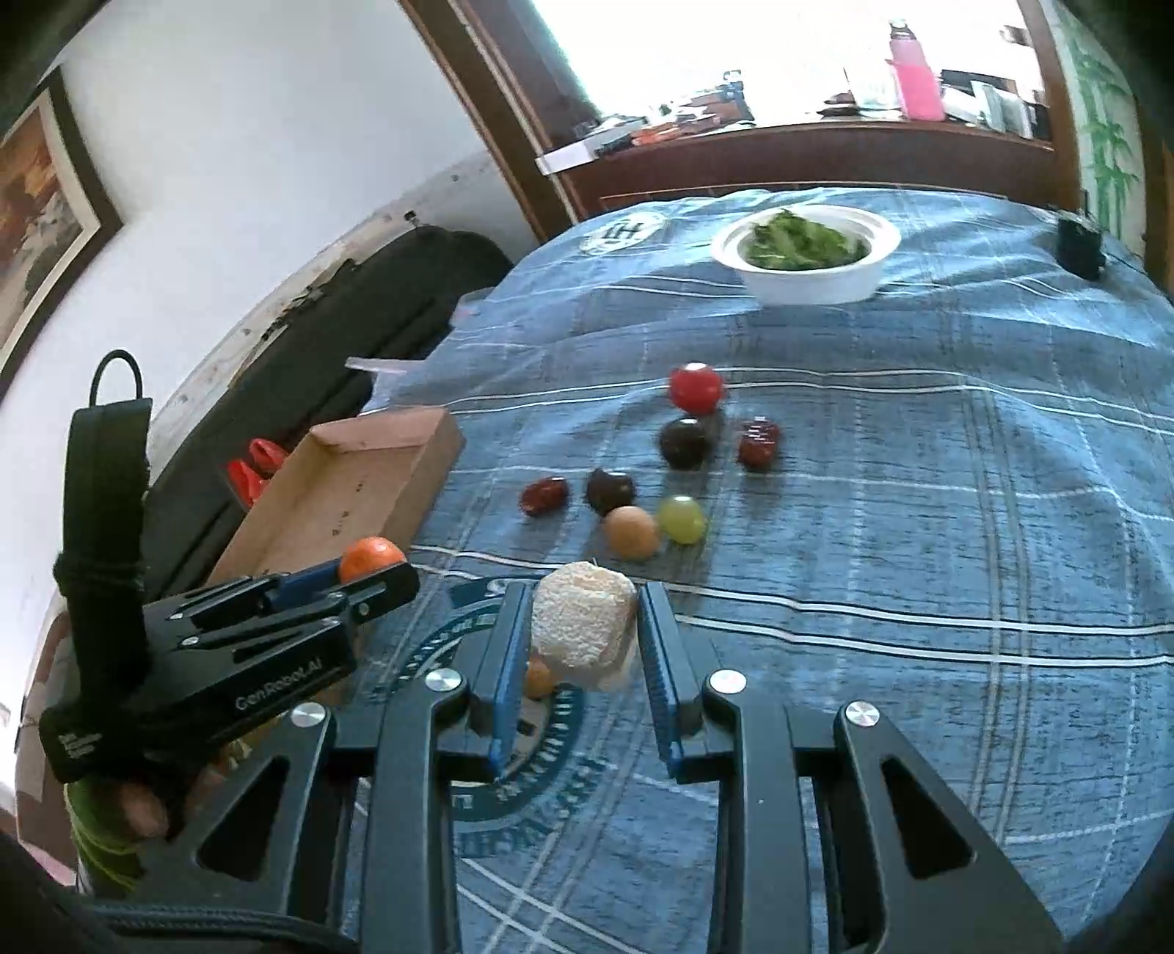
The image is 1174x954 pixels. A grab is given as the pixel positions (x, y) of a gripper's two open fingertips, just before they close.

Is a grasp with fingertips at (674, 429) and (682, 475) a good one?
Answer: Yes

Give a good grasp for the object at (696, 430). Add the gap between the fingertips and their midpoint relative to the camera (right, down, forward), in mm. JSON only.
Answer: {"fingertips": [[647, 461], [719, 430]], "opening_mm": 45, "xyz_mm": [59, -22, 252]}

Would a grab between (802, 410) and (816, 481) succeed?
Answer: No

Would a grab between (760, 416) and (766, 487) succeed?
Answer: Yes

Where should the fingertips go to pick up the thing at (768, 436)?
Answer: [[727, 443], [796, 455]]

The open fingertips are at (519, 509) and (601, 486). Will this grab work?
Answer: No

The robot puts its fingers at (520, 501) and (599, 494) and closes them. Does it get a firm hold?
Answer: No

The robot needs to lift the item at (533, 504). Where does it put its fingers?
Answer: [[546, 542], [550, 466]]

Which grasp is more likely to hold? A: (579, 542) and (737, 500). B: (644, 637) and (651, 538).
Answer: A

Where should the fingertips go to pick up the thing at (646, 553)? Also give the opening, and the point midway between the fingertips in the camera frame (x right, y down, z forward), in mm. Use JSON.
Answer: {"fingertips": [[588, 567], [725, 495]], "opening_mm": 77, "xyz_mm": [38, 23, 220]}

